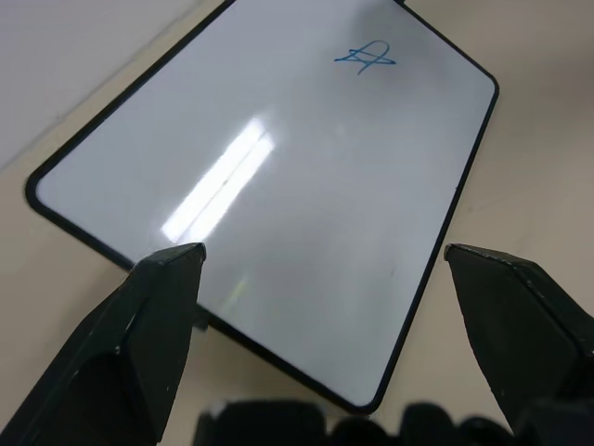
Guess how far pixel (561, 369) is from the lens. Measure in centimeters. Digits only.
6.2
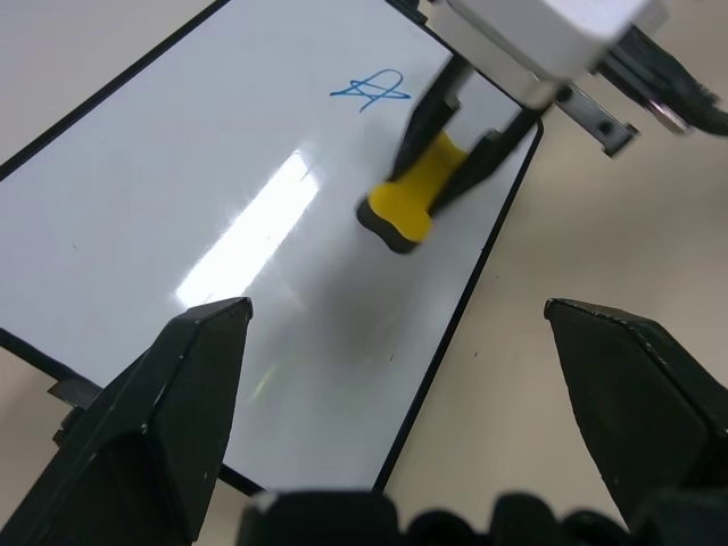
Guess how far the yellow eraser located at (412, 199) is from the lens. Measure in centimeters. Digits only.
21.5
